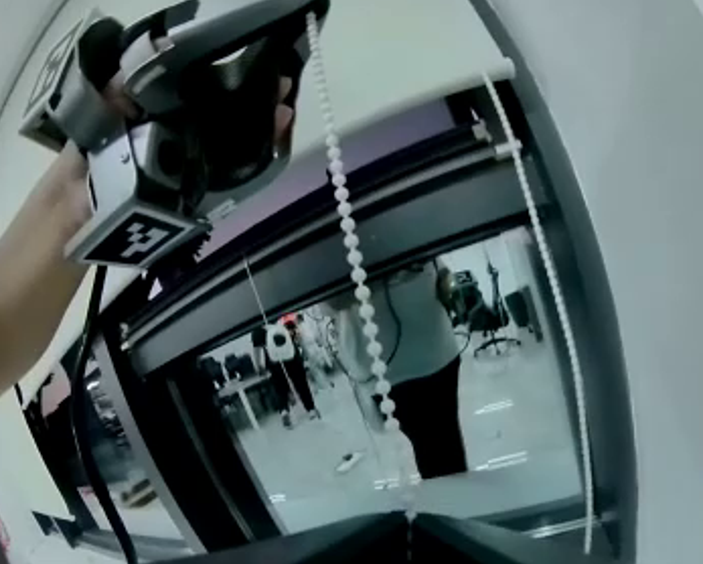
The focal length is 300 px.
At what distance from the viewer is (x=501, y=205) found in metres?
0.37

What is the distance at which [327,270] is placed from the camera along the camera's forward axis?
0.45 metres

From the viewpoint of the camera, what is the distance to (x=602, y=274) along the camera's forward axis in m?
0.27

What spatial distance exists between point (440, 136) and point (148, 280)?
1.942ft

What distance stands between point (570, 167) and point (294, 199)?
36.4 centimetres

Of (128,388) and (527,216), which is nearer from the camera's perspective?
(527,216)

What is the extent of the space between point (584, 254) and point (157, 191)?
1.238 feet

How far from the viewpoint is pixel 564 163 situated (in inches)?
11.81

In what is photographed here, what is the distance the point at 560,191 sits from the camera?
0.30 metres

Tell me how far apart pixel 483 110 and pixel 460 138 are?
4.8 cm

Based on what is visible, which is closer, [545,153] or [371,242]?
[545,153]

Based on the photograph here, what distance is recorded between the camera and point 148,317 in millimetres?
585

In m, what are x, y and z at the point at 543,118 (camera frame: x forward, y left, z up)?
(0.309, -0.209, 0.203)

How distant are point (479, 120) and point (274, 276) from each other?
1.169ft

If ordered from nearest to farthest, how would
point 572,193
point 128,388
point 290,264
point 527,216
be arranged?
point 572,193
point 527,216
point 290,264
point 128,388

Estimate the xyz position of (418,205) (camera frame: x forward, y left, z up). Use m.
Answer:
(0.404, -0.085, 0.102)

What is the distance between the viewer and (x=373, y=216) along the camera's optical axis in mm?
426

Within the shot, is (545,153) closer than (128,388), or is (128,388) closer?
(545,153)

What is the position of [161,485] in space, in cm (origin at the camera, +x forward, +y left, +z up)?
(56.0, 45.7, -42.2)

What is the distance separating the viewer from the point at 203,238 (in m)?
0.54

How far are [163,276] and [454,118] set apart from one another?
567 mm

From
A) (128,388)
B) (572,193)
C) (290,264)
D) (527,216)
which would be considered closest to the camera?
(572,193)

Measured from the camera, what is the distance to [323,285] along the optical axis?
1.492ft
